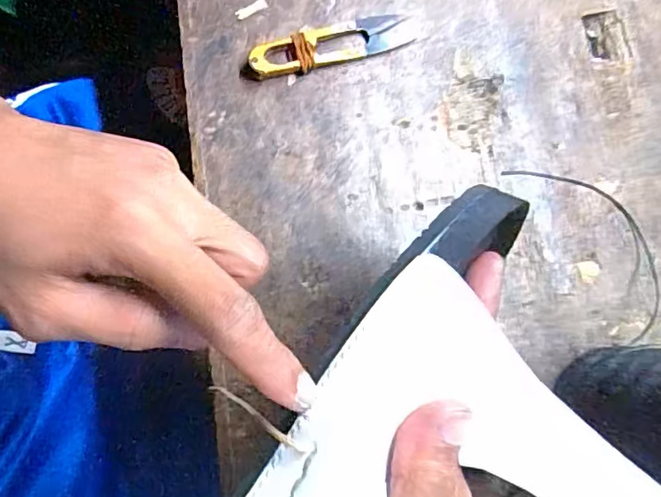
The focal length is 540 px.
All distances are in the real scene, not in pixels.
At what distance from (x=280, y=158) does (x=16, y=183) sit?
0.510 feet

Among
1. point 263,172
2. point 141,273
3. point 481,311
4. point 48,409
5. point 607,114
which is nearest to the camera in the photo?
point 141,273

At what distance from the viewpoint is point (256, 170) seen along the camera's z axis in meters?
0.298

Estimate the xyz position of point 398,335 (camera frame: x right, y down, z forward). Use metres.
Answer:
(0.022, 0.029, 0.197)

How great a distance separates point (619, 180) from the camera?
330mm

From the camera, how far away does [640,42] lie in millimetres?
346

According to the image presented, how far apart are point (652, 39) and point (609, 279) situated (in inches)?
6.00

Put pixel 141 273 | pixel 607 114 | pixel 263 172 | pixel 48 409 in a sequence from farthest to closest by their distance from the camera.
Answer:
pixel 48 409 > pixel 607 114 > pixel 263 172 > pixel 141 273

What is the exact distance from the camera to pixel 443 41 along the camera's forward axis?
32.6 centimetres

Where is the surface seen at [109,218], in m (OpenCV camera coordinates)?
(-0.072, -0.010, 0.166)

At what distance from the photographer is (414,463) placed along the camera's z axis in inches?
7.39

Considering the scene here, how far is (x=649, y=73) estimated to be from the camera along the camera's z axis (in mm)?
343

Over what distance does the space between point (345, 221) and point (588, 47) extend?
0.188 meters

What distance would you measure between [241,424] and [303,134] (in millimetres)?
159

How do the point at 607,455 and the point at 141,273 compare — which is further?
the point at 607,455

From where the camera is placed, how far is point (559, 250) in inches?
12.57

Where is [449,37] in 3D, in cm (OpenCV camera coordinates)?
(7.1, -12.9, 32.7)

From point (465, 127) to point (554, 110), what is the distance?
5.4cm

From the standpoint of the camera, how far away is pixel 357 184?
307mm

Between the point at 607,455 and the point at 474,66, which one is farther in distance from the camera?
the point at 474,66

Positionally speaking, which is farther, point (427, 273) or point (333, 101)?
point (333, 101)

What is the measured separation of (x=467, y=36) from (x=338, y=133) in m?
0.102

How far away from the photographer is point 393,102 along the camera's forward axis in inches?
12.47
